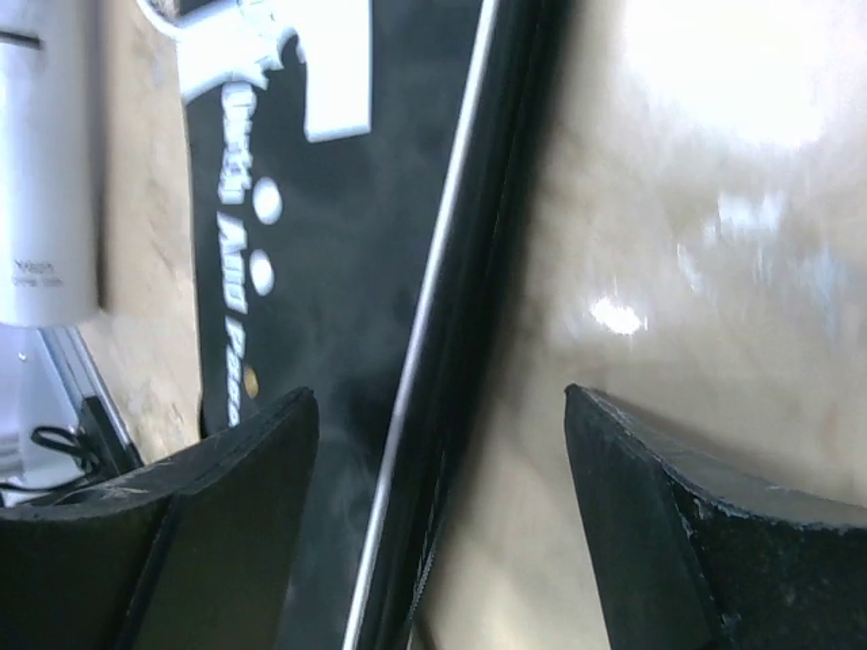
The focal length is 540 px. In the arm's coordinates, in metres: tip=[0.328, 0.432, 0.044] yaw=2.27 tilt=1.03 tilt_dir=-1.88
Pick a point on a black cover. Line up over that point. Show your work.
Black cover: pixel (347, 247)
Going straight down, the gripper lands at: (439, 397)
Error right in the picture: about -0.028 m
Error up in the picture: about 0.043 m
Picture right, in the arm's axes = (cos(yaw), sin(yaw)) = (cos(2.27), sin(2.27)) = (-0.644, 0.765)
Picture up, in the arm's axes = (-sin(yaw), cos(yaw)) = (-0.765, -0.644)
Move = error right * picture right + error up * picture up = -0.028 * (-0.644, 0.765) + 0.043 * (-0.765, -0.644) = (-0.015, -0.049) m
Target = tip + move = (0.328, 0.432) + (-0.015, -0.049) = (0.313, 0.383) m
Distance to move = sqrt((-0.015)^2 + (-0.049)^2) = 0.051 m
Lined up to begin with (within 0.02 m)? 0.051 >= 0.02, so no
